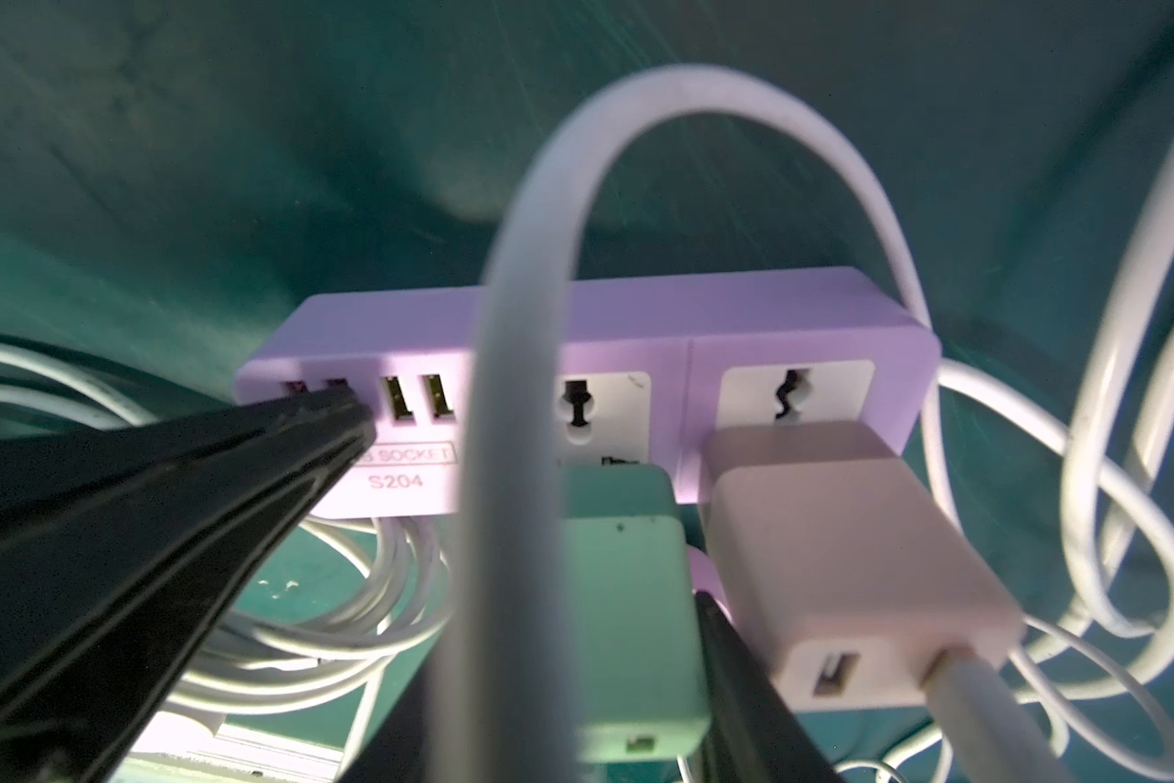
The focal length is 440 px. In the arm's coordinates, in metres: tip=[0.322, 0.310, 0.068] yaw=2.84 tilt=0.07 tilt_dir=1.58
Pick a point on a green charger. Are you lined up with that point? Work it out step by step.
Green charger: pixel (637, 634)
Spot straight below the gripper: (590, 435)
Offset right in the picture ≈ 0.004 m
Offset up in the picture ≈ 0.021 m (measured parallel to the ground, though from here the point appears below the landing spot)
Picture right, in the arm's axes = (cos(yaw), sin(yaw)) = (cos(2.84), sin(2.84)) = (-0.955, 0.297)
Picture up, in the arm's axes = (-sin(yaw), cos(yaw)) = (-0.297, -0.955)
Move = offset right · picture right + offset up · picture up = 0.004 · (-0.955, 0.297) + 0.021 · (-0.297, -0.955) = (-0.010, -0.019) m
Goal = tip + move = (0.322, 0.310) + (-0.010, -0.019) = (0.312, 0.291) m
Length of the move = √((-0.010)² + (-0.019)²) = 0.021 m
Lined up (within 0.02 m)? 0.021 ≥ 0.02, so no
